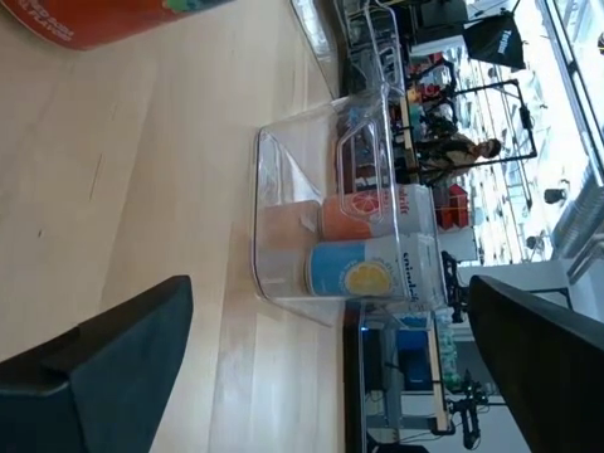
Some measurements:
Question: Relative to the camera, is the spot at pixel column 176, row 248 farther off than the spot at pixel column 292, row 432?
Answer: Nope

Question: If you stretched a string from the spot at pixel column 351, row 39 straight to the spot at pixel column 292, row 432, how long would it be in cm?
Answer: It comes to 64.0 cm.

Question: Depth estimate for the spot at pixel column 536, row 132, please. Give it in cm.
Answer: It's 392.0 cm away.

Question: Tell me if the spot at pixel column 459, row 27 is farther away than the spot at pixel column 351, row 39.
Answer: Yep

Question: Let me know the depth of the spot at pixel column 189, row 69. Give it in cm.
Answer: Close to 24.9 cm.

